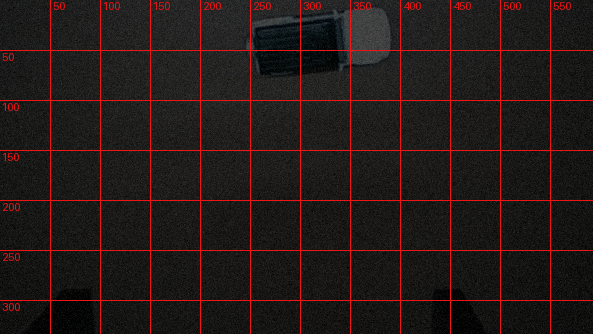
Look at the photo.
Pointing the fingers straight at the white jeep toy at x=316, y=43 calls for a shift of 23mm to the right and 65mm up.
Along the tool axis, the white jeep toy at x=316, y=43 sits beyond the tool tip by 362mm.
